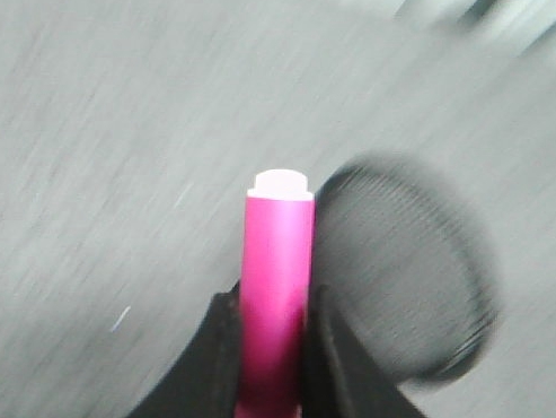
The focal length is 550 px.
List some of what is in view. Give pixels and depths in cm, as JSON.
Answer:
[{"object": "bin", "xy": [405, 275], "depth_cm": 24.4}, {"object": "pen", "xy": [278, 304], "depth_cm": 10.5}]

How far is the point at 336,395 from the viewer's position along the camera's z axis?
0.259ft

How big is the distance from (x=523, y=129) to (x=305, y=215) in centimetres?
47.3

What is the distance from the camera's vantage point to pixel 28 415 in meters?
0.23

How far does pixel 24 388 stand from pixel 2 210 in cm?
8.2

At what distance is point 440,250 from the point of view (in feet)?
0.82

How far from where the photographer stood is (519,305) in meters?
0.39

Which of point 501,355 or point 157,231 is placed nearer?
point 157,231

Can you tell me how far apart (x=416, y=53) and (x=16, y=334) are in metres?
0.40

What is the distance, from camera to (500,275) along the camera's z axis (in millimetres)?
400

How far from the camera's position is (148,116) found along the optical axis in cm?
32.8

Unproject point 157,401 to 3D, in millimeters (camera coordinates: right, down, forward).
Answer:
(-16, 26, 76)

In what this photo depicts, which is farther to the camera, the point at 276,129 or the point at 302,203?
the point at 276,129

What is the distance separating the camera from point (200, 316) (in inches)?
11.08

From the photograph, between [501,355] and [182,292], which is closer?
[182,292]

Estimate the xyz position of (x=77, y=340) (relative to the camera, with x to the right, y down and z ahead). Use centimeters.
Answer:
(-8.8, 5.8, 24.9)

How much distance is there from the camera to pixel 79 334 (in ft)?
0.82

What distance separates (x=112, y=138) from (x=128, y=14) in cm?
10.1
